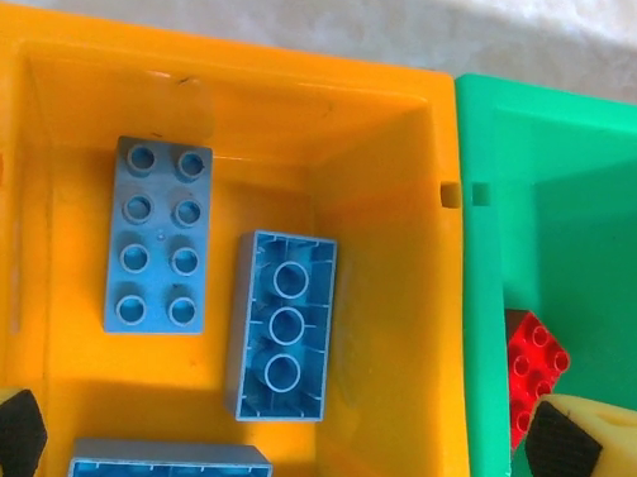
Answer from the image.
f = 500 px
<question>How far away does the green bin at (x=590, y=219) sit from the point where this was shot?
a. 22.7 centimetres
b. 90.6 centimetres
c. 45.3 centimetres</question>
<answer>a</answer>
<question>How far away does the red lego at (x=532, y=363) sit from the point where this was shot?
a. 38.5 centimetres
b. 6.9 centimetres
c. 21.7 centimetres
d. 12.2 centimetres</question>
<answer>c</answer>
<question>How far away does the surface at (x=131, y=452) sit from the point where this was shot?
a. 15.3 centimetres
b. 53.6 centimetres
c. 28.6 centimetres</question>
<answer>a</answer>
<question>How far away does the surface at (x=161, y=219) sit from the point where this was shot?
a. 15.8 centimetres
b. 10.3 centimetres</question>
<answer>a</answer>
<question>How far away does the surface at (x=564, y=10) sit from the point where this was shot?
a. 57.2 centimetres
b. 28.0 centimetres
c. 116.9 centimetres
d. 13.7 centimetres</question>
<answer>b</answer>
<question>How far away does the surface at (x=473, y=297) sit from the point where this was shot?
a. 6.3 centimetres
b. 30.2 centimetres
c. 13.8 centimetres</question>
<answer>c</answer>
